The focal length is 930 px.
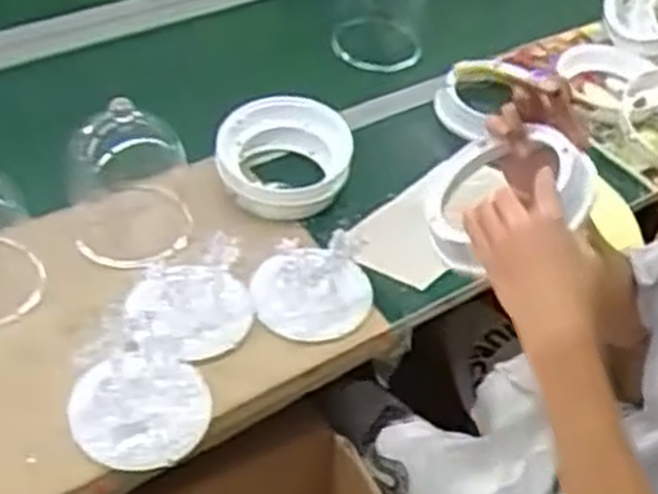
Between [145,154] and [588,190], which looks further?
[145,154]

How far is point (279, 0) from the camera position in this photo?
59.24 inches

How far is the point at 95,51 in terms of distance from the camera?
1.380 metres

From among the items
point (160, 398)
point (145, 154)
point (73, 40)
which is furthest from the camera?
point (73, 40)

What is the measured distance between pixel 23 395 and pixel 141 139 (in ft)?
0.987

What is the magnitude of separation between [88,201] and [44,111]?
23.5 cm

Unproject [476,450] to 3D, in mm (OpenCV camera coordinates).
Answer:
(171, 237, 1076)

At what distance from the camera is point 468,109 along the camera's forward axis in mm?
1305

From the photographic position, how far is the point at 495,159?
87.8 centimetres

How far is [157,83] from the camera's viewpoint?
138.3cm

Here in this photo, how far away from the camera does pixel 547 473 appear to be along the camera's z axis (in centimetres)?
100.1

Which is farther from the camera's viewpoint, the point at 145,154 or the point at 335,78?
the point at 335,78

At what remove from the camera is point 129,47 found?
1399 mm

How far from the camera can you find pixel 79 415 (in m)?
0.897

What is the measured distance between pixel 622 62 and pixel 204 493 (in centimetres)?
84.8

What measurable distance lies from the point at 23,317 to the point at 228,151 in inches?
12.27

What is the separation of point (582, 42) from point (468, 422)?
22.89 inches

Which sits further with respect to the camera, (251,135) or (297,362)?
(251,135)

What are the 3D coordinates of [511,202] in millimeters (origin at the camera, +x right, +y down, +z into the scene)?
(151, -37, 766)

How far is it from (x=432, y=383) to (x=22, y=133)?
64.1 cm

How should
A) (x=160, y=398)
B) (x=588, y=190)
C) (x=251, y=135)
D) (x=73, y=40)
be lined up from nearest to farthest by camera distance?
(x=588, y=190) → (x=160, y=398) → (x=251, y=135) → (x=73, y=40)

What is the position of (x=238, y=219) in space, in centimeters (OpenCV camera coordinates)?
(-11.3, -3.5, 115.9)

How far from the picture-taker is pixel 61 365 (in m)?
0.971
